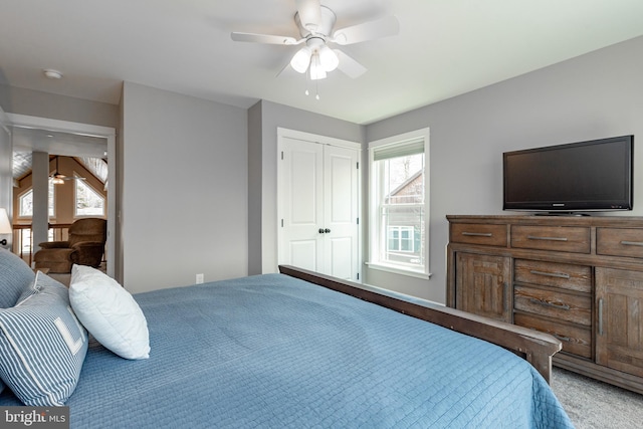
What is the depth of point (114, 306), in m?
1.008
